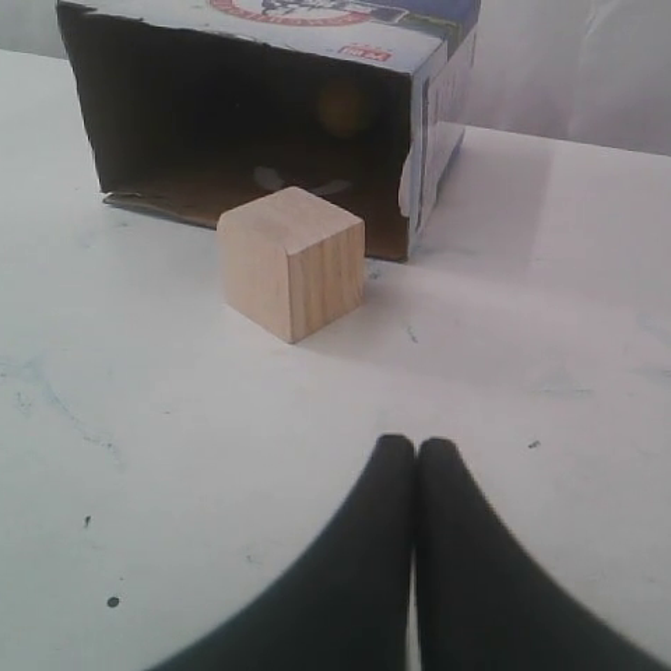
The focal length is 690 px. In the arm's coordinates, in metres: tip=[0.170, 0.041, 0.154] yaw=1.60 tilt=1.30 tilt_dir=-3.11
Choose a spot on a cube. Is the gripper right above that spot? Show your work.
Cube: pixel (288, 259)
Going straight down, the gripper lands: below the picture
Gap right in the picture: about -0.063 m
Gap up in the picture: about 0.232 m
Picture right, in the arm's axes = (cos(yaw), sin(yaw)) = (cos(1.60), sin(1.60)) = (-0.029, 1.000)
Picture up, in the arm's axes = (-sin(yaw), cos(yaw)) = (-1.000, -0.029)
Move = gap right * picture right + gap up * picture up = -0.063 * (-0.029, 1.000) + 0.232 * (-1.000, -0.029) = (-0.230, -0.070) m
New position = tip + move = (0.170, 0.041) + (-0.230, -0.070) = (-0.060, -0.029) m
Distance to move = sqrt((-0.230)^2 + (-0.070)^2) = 0.240 m
Lined up (within 0.02 m)? 0.240 >= 0.02, so no
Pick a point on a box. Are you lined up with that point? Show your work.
Box: pixel (441, 120)
Going straight down, the gripper lands: below the picture
Gap right in the picture: about 0.022 m
Gap up in the picture: about 0.412 m
Picture right, in the arm's axes = (cos(yaw), sin(yaw)) = (cos(1.60), sin(1.60)) = (-0.029, 1.000)
Picture up, in the arm's axes = (-sin(yaw), cos(yaw)) = (-1.000, -0.029)
Move = gap right * picture right + gap up * picture up = 0.022 * (-0.029, 1.000) + 0.412 * (-1.000, -0.029) = (-0.413, 0.010) m
New position = tip + move = (0.170, 0.041) + (-0.413, 0.010) = (-0.243, 0.051) m
Distance to move = sqrt((-0.413)^2 + 0.010^2) = 0.413 m
Lined up (within 0.02 m)? 0.413 >= 0.02, so no
